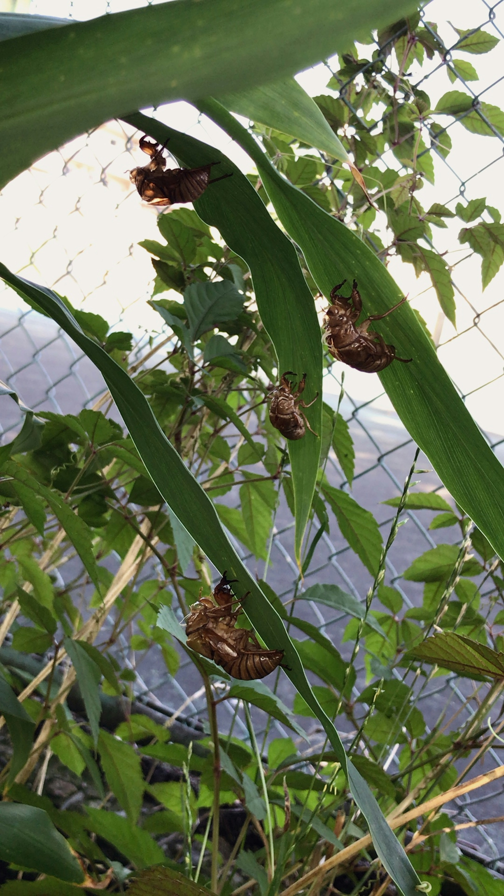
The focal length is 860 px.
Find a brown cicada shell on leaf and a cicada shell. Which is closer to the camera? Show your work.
Brown cicada shell on leaf: pixel (228, 637), depth ≈ 24.5 cm
Cicada shell: pixel (169, 178), depth ≈ 28.3 cm
Depths: 24.5 < 28.3
Closer: brown cicada shell on leaf
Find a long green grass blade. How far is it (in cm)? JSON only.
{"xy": [268, 288], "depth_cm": 22.9}
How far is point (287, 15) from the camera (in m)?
0.13
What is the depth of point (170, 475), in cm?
19.5
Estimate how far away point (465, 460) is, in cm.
20.2
